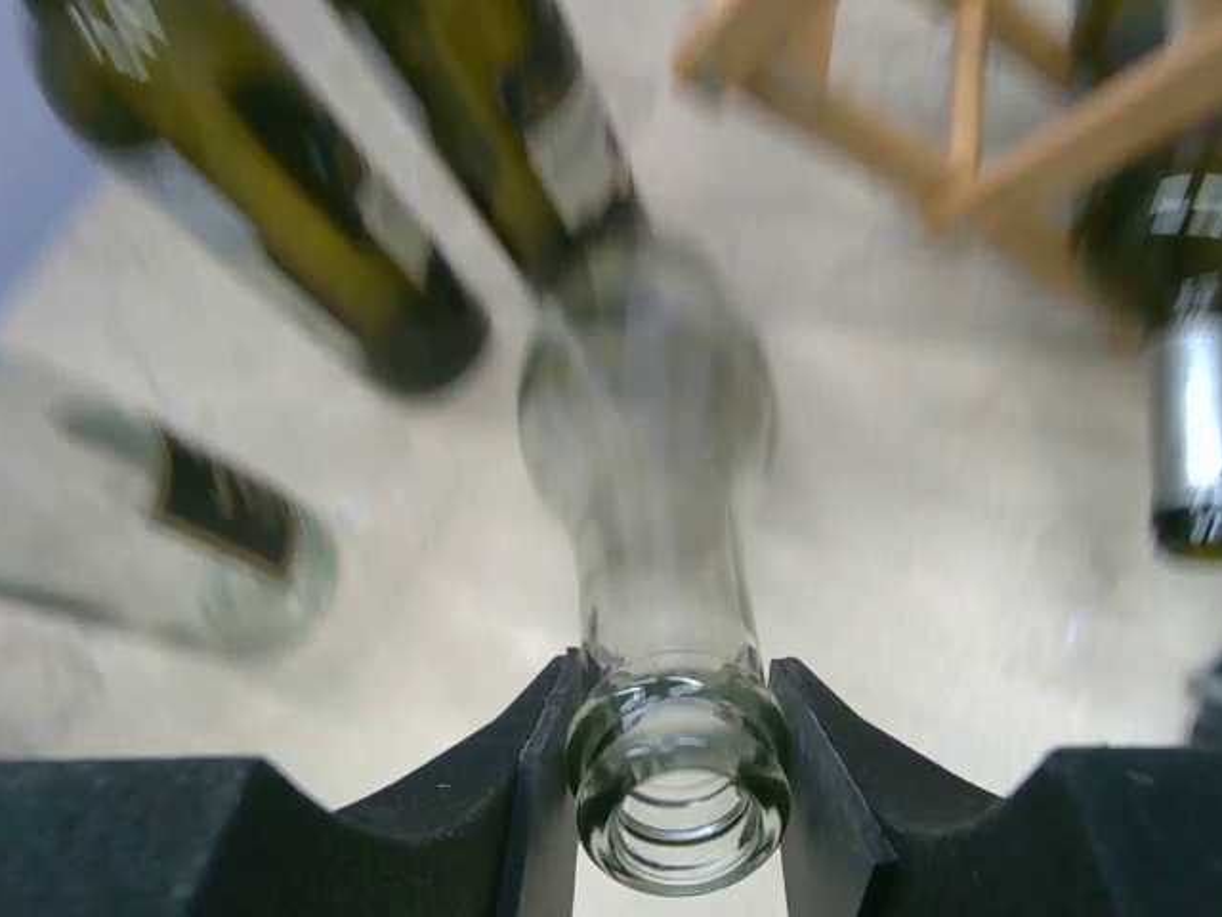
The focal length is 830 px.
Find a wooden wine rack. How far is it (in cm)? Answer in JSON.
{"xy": [755, 52], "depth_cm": 23.9}
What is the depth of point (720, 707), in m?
0.119
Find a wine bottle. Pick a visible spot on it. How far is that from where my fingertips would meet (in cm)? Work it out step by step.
Where the fingertips would meet: at (681, 673), depth: about 14.6 cm
Wine bottle: at (52, 505), depth: about 27.0 cm
Ahead = object depth - fingertip depth = 27.0 - 14.6 = 12.4 cm
Right of the fingertips: about -21.0 cm
Down from the fingertips: about -2.4 cm
Straight-line distance = sqrt(ahead^2 + right^2 + down^2) = sqrt(12.4^2 + (-21.0)^2 + (-2.4)^2) = 24.5 cm
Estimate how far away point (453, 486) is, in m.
0.402
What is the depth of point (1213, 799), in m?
0.033
